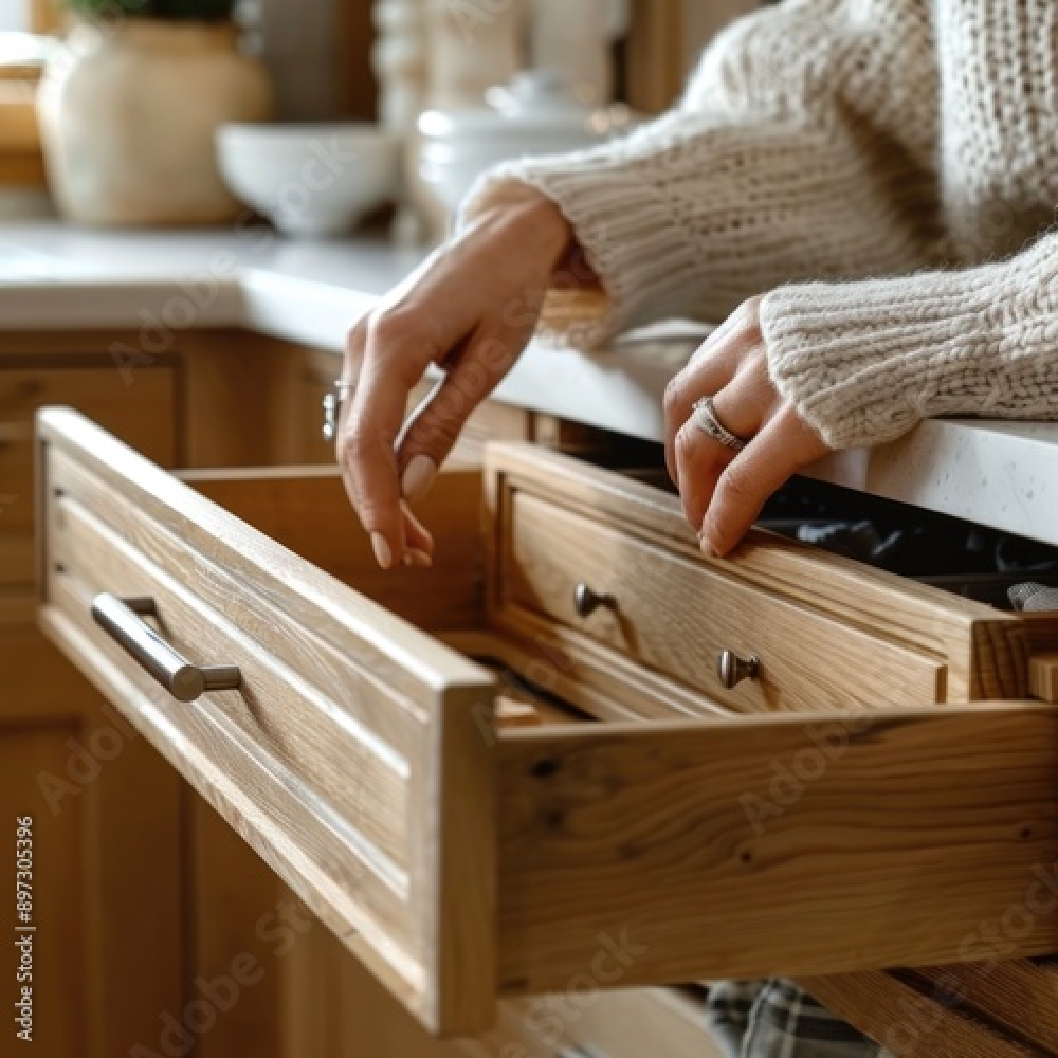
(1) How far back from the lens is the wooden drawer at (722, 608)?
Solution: Approx. 1.54 meters
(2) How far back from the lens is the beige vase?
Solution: Approx. 2.93 meters
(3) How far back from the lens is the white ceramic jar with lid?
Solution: Approx. 2.33 meters
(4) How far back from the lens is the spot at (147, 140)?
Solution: Approx. 2.94 meters
